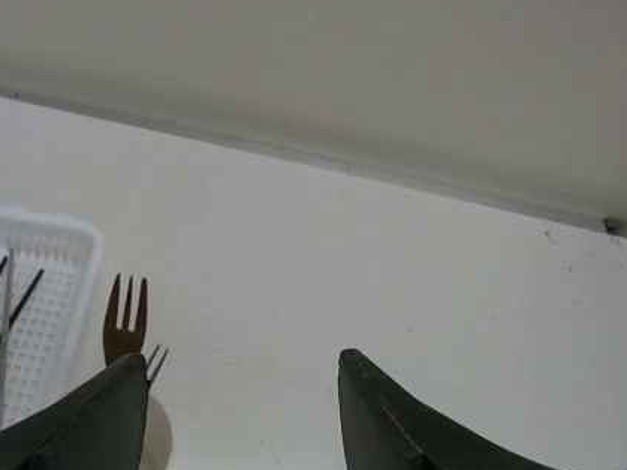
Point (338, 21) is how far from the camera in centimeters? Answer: 52.1 cm
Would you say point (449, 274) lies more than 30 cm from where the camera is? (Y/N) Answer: Y
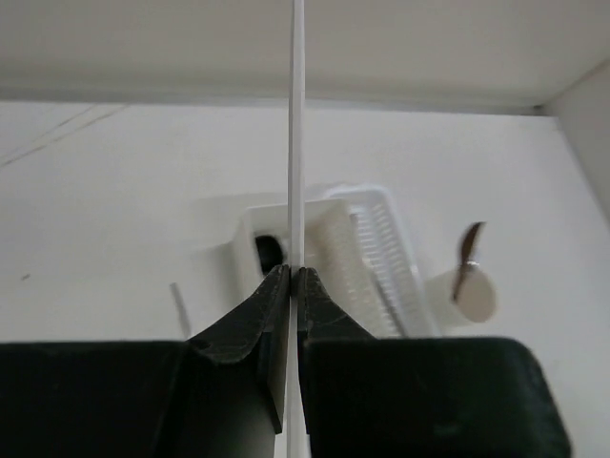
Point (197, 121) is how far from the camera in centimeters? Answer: 51.6 cm
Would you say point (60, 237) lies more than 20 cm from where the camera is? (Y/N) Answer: Y
